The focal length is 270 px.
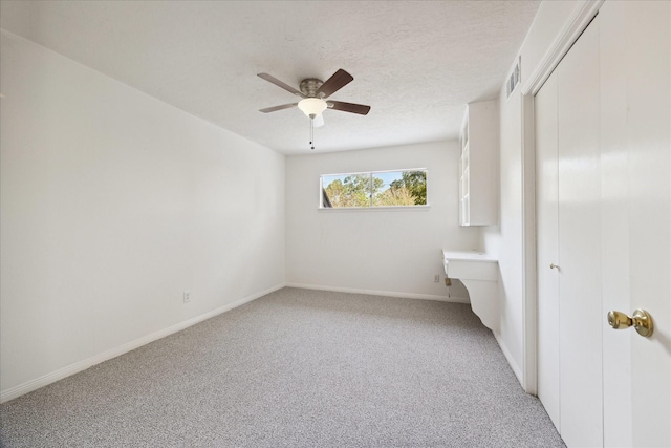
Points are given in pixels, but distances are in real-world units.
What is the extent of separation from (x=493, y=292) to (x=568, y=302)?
1.38m

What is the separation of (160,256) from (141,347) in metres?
0.85

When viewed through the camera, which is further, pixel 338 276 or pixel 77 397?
pixel 338 276

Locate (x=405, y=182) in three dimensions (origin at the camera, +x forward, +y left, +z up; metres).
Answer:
(4.35, -1.11, 0.67)

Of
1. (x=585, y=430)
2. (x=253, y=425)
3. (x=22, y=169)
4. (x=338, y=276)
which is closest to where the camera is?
(x=585, y=430)

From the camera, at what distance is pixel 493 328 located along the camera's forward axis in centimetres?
266

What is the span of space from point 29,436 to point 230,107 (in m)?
2.83

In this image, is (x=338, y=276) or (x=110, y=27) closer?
(x=110, y=27)

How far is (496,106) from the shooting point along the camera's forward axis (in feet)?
8.97

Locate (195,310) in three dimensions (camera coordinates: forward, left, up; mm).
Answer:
(3162, 1622, -996)

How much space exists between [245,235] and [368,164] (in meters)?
2.24

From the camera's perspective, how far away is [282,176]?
4.89 metres

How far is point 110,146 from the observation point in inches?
92.2

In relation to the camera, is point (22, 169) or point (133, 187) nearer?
point (22, 169)

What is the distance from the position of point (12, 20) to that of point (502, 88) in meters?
3.58

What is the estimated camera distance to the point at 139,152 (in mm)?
2584

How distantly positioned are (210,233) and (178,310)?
0.93 metres

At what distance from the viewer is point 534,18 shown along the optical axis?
1647mm

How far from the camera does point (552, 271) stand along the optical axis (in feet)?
5.10

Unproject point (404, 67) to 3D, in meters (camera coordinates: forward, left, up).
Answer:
(2.18, -0.55, 1.25)

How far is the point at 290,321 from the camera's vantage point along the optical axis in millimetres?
3188

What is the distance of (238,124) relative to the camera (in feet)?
11.1

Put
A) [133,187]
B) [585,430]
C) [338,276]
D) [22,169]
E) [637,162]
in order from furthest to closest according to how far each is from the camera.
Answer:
[338,276] > [133,187] > [22,169] > [585,430] > [637,162]
